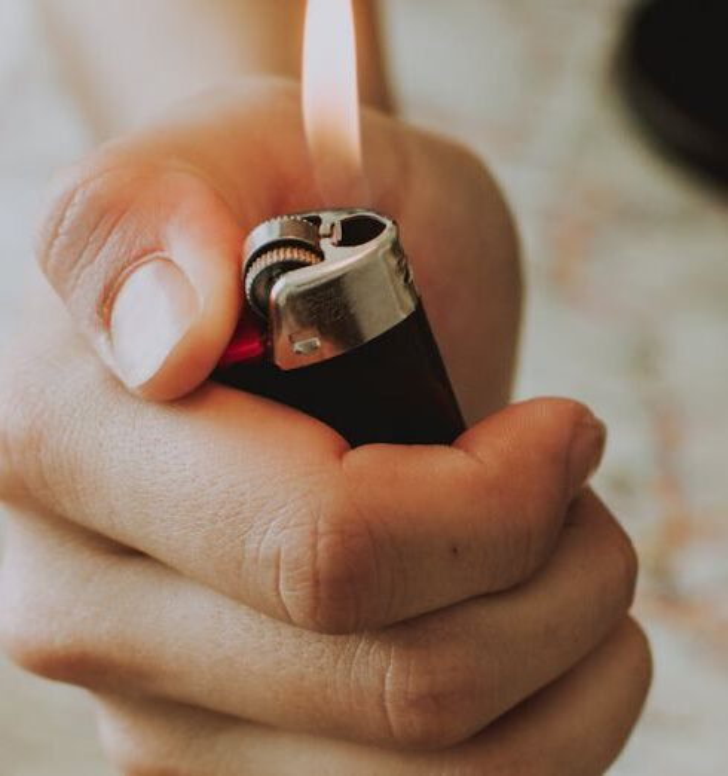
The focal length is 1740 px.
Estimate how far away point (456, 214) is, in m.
0.301
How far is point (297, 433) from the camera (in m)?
0.228
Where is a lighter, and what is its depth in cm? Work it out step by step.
Location: (340, 329)
Edge pixels: (263, 225), (424, 442)
Size in the image = sqrt((424 - 263)^2 + (442 - 225)^2) = 270 px
True size: about 3.4 cm
Distance = focal length * true size / size in the image = 1740 * 3.4 / 270 = 21.9 cm
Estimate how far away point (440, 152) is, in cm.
30.5
